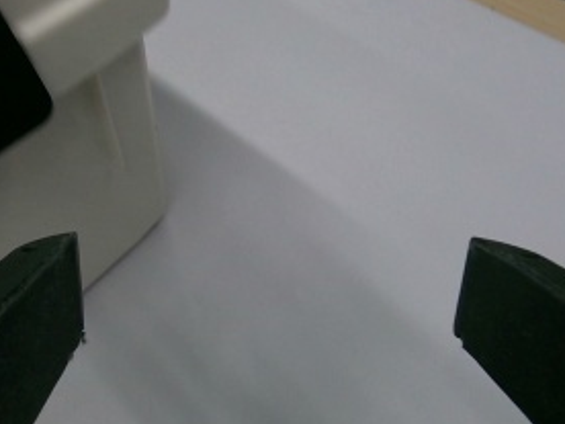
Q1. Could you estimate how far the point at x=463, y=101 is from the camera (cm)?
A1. 27.9cm.

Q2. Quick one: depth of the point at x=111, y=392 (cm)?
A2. 17.4cm.

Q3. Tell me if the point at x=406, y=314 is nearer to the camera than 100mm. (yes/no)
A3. No.

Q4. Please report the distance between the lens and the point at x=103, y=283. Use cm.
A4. 19.7cm.

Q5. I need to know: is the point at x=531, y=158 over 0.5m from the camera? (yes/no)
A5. No.

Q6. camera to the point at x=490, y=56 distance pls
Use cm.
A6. 30.6cm.

